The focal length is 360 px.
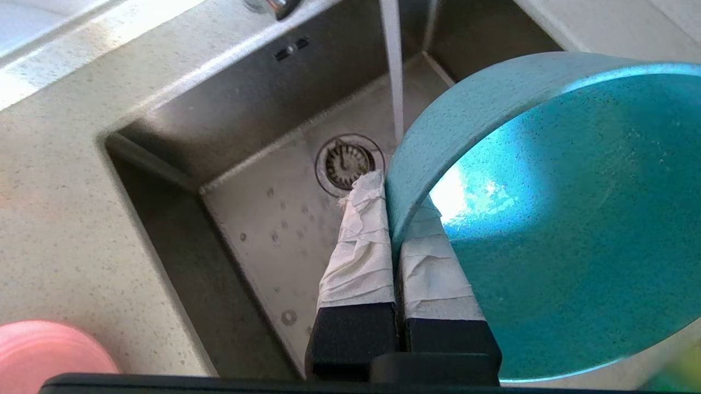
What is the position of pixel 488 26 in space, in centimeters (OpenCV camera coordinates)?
(17.9, -22.5, 45.9)

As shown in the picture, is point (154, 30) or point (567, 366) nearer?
point (567, 366)

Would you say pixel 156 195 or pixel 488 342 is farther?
pixel 156 195

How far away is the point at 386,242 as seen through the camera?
9.1 centimetres

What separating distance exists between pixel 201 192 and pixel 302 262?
20.1 cm

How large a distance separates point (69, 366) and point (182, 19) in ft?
1.290

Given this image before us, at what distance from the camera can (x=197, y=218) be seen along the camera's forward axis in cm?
51.5

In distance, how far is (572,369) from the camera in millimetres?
125

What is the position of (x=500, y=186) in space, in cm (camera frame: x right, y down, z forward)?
(6.7, -0.6, 16.0)

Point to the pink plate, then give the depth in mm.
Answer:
(50,352), 314 mm

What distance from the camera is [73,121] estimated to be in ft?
1.315

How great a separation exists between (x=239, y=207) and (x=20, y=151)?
0.879 feet

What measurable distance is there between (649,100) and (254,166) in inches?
21.35

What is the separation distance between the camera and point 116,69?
420mm

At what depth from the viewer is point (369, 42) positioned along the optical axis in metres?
0.528

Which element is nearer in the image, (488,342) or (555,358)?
(488,342)

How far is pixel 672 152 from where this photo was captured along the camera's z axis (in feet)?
0.383

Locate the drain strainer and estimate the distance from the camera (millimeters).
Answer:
(346, 162), 581 millimeters

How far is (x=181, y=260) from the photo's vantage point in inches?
15.34
